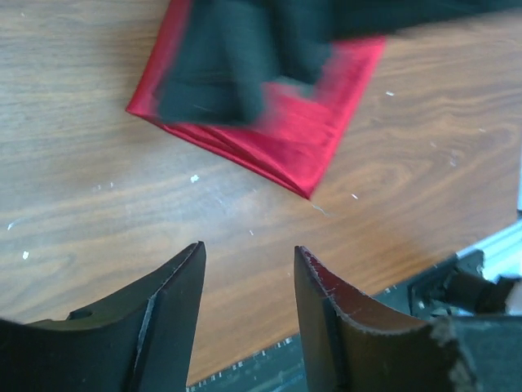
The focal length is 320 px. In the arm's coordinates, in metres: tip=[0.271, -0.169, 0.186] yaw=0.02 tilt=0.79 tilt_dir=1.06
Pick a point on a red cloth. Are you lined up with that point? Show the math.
Red cloth: at (290, 151)
Where the gripper would land, going straight down: (171, 194)
Error right in the image ≈ 0.126 m
Error up in the image ≈ 0.039 m
Image right, in the arm's axes = (cos(yaw), sin(yaw)) = (cos(0.02), sin(0.02)) = (1.000, 0.020)
Image up, in the arm's axes = (-sin(yaw), cos(yaw)) = (-0.020, 1.000)
Move = error right · image right + error up · image up = 0.126 · (1.000, 0.020) + 0.039 · (-0.020, 1.000) = (0.125, 0.042) m
Goal = tip + move = (0.271, -0.169) + (0.125, 0.042) = (0.396, -0.127) m
Length of the move = √(0.125² + 0.042²) = 0.132 m
Lined up (within 0.02 m)? 0.132 ≥ 0.02, so no
